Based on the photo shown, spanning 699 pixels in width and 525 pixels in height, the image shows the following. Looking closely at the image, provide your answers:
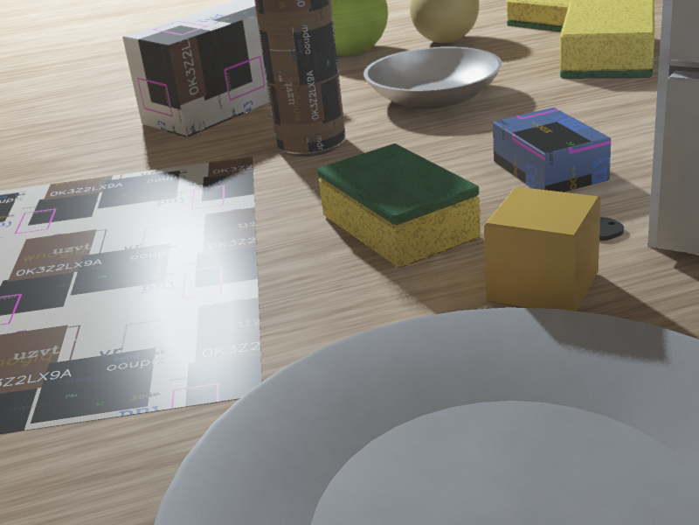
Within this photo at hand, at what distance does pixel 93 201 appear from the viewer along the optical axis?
0.646 metres

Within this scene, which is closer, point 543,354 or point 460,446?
point 460,446

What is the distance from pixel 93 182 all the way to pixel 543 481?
438mm

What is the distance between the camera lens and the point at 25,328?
1.654 feet

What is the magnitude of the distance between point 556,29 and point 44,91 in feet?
1.633

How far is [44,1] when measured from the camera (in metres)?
1.261

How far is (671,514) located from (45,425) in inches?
10.76

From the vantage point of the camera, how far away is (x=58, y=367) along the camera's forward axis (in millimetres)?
467

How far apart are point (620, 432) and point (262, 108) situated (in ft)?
1.600

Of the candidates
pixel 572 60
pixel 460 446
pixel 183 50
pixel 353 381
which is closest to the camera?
pixel 460 446

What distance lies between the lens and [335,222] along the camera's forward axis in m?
0.574

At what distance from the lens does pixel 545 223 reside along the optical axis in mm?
451

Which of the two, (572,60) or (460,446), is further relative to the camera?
(572,60)

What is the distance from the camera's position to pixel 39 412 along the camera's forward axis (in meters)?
0.435

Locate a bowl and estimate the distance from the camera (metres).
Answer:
(432,75), 0.790 metres

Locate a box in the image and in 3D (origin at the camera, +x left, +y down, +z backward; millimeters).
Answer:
(198, 68), at (119, -153, -728)

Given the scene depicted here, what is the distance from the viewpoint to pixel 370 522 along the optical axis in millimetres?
347

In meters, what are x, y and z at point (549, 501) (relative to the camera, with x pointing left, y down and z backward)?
(-0.075, 0.090, -0.347)

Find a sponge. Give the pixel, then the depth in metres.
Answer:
(400, 204), 0.515 metres

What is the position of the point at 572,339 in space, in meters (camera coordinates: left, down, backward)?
(-0.102, 0.035, -0.421)
